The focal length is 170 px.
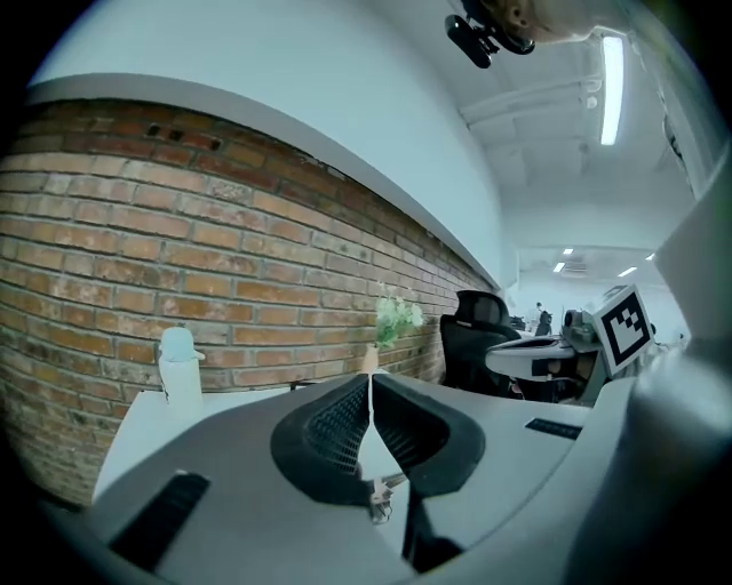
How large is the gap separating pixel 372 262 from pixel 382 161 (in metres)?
0.34

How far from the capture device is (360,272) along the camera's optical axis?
0.61 meters

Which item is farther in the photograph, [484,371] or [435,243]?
[435,243]

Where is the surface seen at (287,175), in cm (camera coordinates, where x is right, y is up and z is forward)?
(-22.6, 32.9, 41.0)

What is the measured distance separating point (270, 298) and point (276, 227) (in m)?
0.19

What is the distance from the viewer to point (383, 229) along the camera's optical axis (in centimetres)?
67.1

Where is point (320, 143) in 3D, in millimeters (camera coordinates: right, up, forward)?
(-121, 384, 358)

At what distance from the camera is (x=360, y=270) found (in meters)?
0.61

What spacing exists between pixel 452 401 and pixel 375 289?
0.60 metres

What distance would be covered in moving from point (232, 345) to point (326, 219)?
43.9 cm

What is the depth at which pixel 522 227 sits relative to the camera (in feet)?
6.27

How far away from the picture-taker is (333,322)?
21.45 inches

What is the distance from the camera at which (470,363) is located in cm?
75.2

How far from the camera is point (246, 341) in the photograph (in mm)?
375

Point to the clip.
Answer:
(388, 490)

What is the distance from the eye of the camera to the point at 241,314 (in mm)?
368

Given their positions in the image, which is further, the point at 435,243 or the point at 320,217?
the point at 435,243
